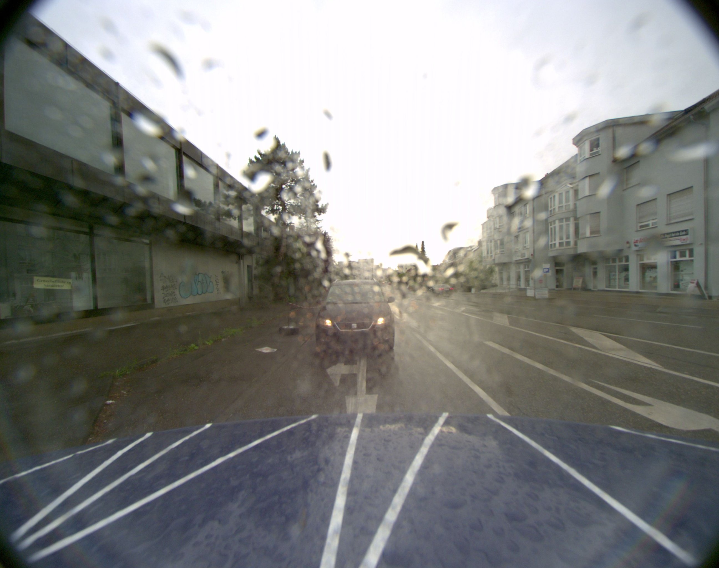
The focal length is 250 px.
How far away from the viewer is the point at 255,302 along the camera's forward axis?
16.5m

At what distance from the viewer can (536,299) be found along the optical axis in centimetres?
1777

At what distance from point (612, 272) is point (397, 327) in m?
22.6

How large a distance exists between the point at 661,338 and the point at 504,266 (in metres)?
27.6

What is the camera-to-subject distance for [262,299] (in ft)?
54.4

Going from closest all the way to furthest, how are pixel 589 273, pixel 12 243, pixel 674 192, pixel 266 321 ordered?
pixel 12 243, pixel 266 321, pixel 674 192, pixel 589 273

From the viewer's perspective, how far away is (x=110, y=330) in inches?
325

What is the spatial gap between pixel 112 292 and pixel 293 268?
12.4m

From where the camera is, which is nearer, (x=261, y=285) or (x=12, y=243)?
(x=12, y=243)

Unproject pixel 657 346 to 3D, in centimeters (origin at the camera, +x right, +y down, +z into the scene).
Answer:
(680, 137, 578)

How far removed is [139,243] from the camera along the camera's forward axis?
11.4m

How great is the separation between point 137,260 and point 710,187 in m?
27.4

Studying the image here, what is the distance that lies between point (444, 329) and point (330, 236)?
23.7 meters

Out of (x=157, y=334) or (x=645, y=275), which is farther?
(x=645, y=275)

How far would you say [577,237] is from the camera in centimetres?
2268

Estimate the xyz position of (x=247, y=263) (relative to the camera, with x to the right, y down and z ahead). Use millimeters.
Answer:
(-8018, -1679, 17770)

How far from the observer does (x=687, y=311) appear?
10.3 metres

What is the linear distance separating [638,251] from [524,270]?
967 cm

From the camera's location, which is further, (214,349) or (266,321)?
(266,321)

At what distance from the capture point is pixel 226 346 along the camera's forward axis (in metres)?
7.04

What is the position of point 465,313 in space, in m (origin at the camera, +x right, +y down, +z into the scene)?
(5.23, 1.34, 12.62)

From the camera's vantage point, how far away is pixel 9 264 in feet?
19.8

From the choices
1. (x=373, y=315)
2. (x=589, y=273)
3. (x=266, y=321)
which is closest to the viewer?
(x=373, y=315)
